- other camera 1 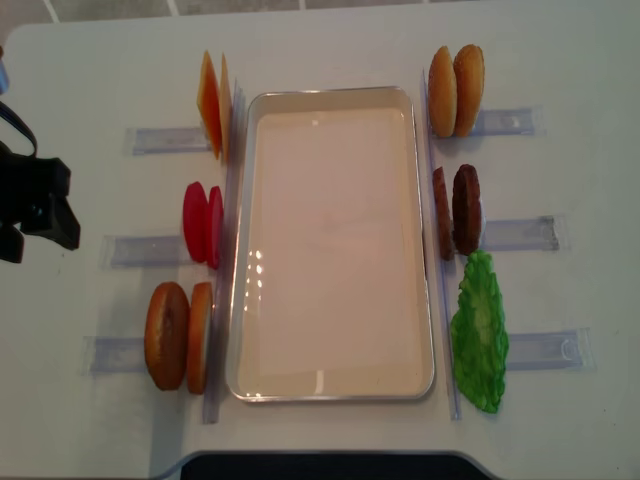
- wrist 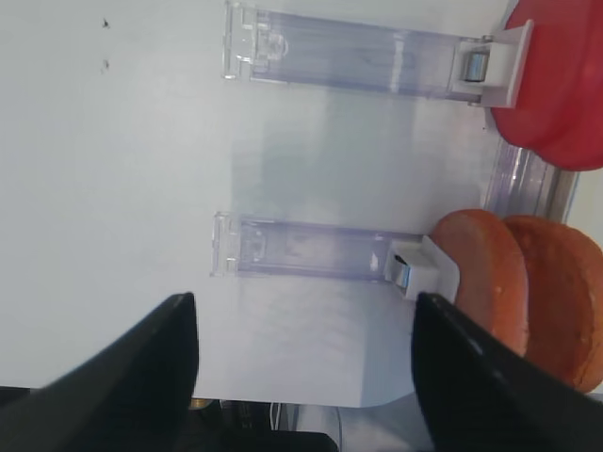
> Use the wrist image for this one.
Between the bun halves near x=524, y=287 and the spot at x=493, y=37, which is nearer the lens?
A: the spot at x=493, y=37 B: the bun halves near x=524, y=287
B
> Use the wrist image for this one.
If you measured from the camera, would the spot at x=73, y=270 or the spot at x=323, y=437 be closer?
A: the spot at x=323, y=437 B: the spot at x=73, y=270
B
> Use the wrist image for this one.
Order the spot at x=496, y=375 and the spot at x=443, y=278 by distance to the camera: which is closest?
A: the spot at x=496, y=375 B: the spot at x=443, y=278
A
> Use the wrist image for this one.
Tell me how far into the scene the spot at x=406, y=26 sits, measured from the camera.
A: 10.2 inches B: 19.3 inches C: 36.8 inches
A
